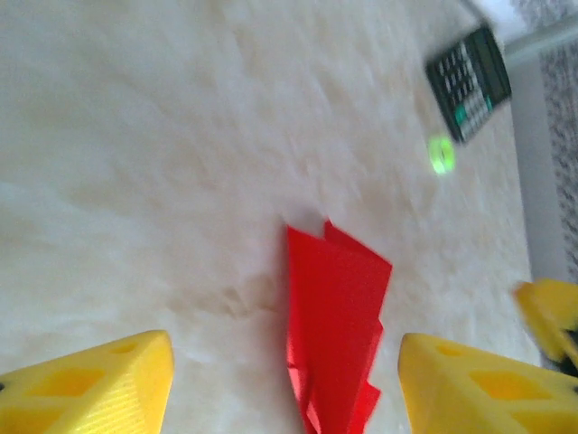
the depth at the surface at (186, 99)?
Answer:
around 22.5 cm
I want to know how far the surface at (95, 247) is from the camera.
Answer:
around 18.1 cm
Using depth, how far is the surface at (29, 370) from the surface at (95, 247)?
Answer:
around 12.1 cm
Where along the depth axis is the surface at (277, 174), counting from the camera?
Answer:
around 26.6 cm
